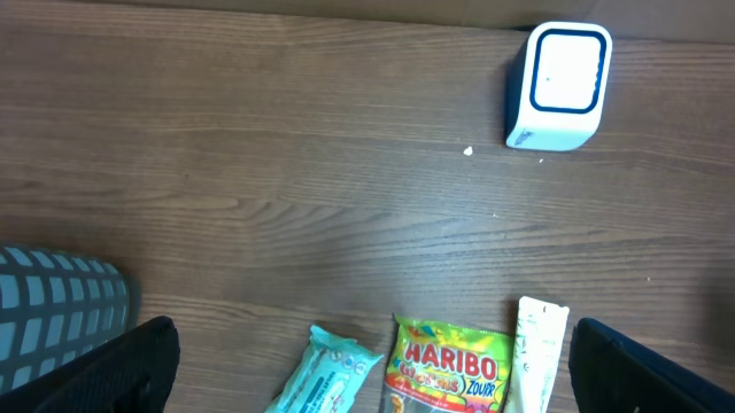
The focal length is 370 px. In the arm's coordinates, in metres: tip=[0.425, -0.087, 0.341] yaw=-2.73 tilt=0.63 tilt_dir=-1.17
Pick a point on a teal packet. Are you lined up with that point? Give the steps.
Teal packet: at (338, 361)
Going straight down, the gripper lands at: (363, 288)
Error right in the picture ≈ -0.026 m
Error up in the picture ≈ -0.075 m
Picture right, in the arm's axes = (cos(yaw), sin(yaw)) = (cos(-2.73), sin(-2.73)) = (-0.916, -0.400)
Picture up, in the arm's axes = (-sin(yaw), cos(yaw)) = (0.400, -0.916)
Move = error right × picture right + error up × picture up = -0.026 × (-0.916, -0.400) + (-0.075) × (0.400, -0.916) = (-0.006, 0.079) m
New position = tip + move = (0.425, -0.087) + (-0.006, 0.079) = (0.419, -0.008) m
Distance to move = √((-0.006)² + 0.079²) = 0.079 m
Lined up (within 0.02 m)? 0.079 ≥ 0.02, so no
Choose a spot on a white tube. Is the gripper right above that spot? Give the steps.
White tube: at (542, 316)
Going straight down, the gripper lands at: (363, 288)
Error right in the picture ≈ 0.193 m
Error up in the picture ≈ -0.025 m
Picture right, in the arm's axes = (cos(yaw), sin(yaw)) = (cos(-2.73), sin(-2.73)) = (-0.916, -0.400)
Picture up, in the arm's axes = (-sin(yaw), cos(yaw)) = (0.400, -0.916)
Move = error right × picture right + error up × picture up = 0.193 × (-0.916, -0.400) + (-0.025) × (0.400, -0.916) = (-0.187, -0.054) m
New position = tip + move = (0.425, -0.087) + (-0.187, -0.054) = (0.238, -0.141) m
Distance to move = √((-0.187)² + (-0.054)²) = 0.195 m
Lined up (within 0.02 m)? 0.195 ≥ 0.02, so no
